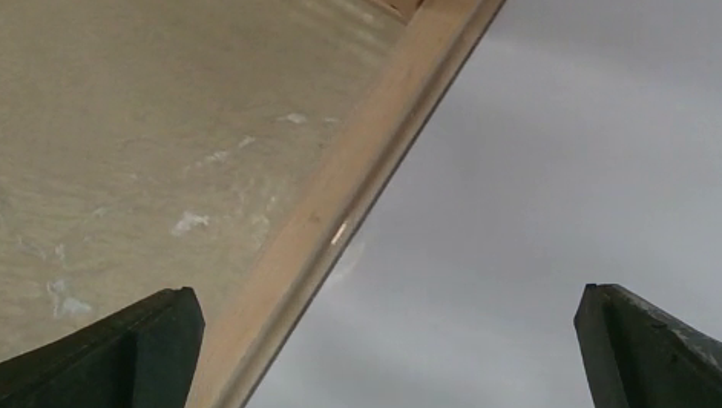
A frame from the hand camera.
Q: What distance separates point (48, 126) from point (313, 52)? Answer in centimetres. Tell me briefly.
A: Point (48, 126) and point (313, 52) sit about 9.7cm from each other.
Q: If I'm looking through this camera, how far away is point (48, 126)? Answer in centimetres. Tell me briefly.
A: From the lens, point (48, 126) is about 24.3cm away.
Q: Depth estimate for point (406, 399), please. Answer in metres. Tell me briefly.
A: Point (406, 399) appears at a camera distance of 0.218m.
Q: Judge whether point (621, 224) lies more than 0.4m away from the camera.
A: No.
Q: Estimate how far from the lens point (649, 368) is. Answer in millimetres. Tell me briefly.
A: The estimated depth of point (649, 368) from the camera is 113mm.
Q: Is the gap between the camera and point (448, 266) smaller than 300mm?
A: Yes.
